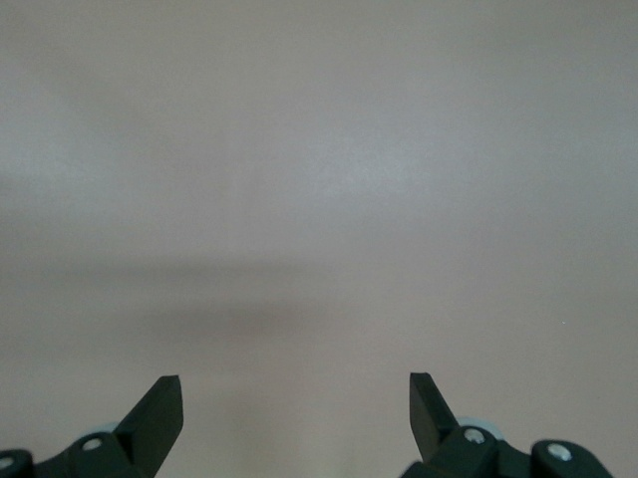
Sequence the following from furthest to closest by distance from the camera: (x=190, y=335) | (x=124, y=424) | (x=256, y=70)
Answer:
(x=190, y=335), (x=256, y=70), (x=124, y=424)

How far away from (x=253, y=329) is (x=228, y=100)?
380 mm

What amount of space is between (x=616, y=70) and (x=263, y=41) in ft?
1.876

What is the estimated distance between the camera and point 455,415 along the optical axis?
2.211 ft

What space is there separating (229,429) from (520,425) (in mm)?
514

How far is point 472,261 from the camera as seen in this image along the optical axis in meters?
0.649

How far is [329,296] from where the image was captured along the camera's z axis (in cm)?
65.1

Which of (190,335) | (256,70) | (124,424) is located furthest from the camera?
(190,335)

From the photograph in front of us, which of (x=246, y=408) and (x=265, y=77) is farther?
(x=246, y=408)

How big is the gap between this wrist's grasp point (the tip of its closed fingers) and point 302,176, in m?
0.496

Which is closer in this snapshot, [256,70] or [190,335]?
[256,70]

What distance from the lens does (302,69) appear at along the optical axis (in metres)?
0.615

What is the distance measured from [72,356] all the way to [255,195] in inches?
16.49

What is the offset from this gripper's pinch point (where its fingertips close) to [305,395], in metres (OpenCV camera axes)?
(-0.017, 0.210, 0.503)

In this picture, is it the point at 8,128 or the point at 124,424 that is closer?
the point at 124,424

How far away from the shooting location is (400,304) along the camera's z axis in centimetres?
65.4

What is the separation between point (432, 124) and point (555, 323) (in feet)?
1.317

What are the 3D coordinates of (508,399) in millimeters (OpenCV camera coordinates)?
(329, 280, 673)

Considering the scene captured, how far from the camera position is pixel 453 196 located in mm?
637

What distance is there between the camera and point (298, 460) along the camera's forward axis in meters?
0.678

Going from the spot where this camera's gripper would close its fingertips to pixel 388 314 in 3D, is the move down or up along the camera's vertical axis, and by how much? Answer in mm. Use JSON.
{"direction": "down", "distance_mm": 65}

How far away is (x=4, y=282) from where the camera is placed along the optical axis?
639mm

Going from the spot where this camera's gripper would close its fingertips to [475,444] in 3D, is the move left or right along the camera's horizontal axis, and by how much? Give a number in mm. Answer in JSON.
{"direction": "right", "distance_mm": 51}

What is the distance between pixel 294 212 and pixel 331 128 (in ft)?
0.486

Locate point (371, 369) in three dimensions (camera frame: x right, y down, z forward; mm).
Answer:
(86, 223, 664)

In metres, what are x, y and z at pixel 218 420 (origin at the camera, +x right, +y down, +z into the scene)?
(-0.179, 0.315, 0.669)

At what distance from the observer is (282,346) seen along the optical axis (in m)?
0.658
